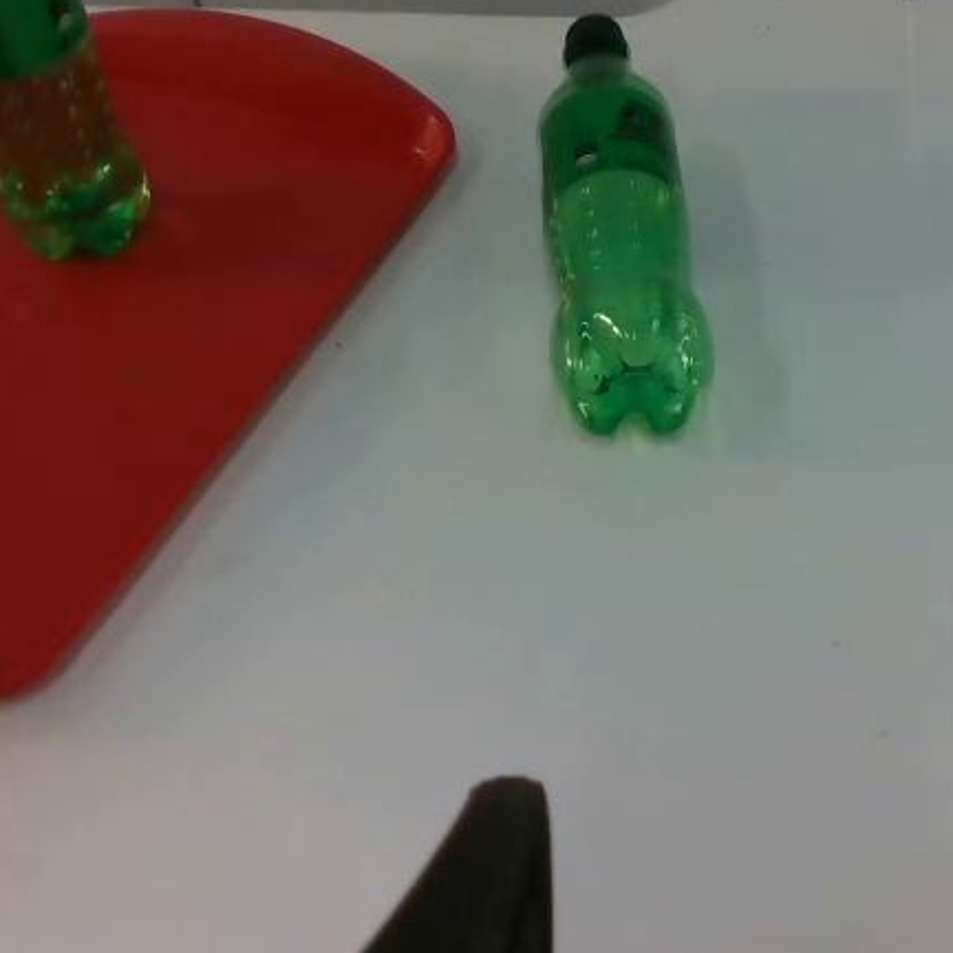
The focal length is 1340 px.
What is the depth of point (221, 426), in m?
0.52
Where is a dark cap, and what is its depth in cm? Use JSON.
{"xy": [594, 34], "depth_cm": 62.2}
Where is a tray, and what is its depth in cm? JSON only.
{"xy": [78, 391], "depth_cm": 54.0}
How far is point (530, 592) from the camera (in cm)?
46.8
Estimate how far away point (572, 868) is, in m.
0.40
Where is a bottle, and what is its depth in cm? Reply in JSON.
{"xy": [634, 351], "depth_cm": 47.8}
